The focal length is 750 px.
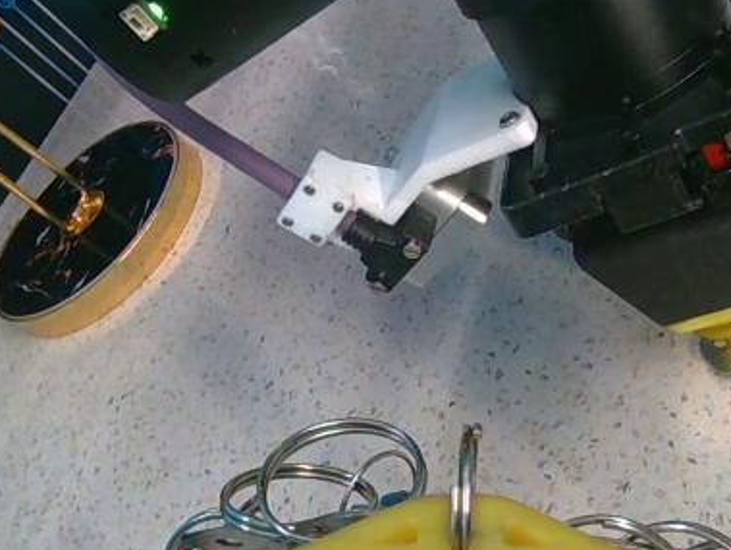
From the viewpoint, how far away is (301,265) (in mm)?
376

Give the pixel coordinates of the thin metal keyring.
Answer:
(465, 471)

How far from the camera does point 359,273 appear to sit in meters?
0.350

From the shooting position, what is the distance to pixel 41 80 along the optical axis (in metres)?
0.664

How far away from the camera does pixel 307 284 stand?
366mm

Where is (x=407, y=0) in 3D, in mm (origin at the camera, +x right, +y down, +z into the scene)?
(27, -170, 464)

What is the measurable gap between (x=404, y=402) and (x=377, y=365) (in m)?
0.024

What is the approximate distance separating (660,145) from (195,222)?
33.9 cm

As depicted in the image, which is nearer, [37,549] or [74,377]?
[37,549]

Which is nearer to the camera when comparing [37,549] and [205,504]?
[205,504]

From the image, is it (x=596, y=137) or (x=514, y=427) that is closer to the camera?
(x=596, y=137)

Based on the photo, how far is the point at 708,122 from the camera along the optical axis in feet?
0.485

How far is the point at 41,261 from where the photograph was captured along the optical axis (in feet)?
1.590

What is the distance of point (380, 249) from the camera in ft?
0.717

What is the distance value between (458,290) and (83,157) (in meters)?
0.336

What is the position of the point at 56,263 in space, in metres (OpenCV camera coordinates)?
(-0.183, -0.007, 0.472)

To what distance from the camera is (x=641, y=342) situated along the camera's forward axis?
0.251 metres

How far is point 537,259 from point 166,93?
175mm
